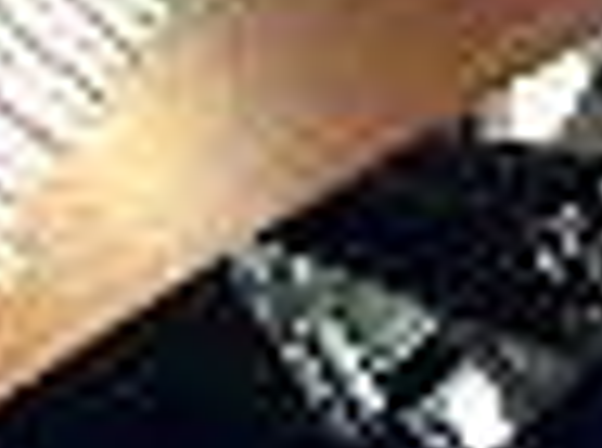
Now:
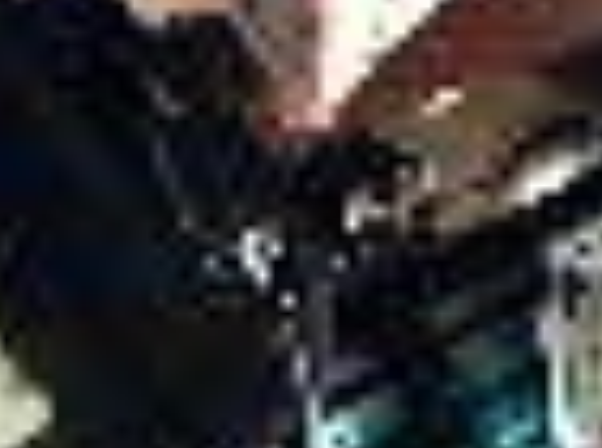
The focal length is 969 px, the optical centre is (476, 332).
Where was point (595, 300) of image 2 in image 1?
out of view
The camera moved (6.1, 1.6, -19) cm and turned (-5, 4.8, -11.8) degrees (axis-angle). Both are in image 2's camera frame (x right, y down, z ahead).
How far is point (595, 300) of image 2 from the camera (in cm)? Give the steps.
In image 1: out of view, so can't triangulate
Depth by eye ≈ 49.4 cm
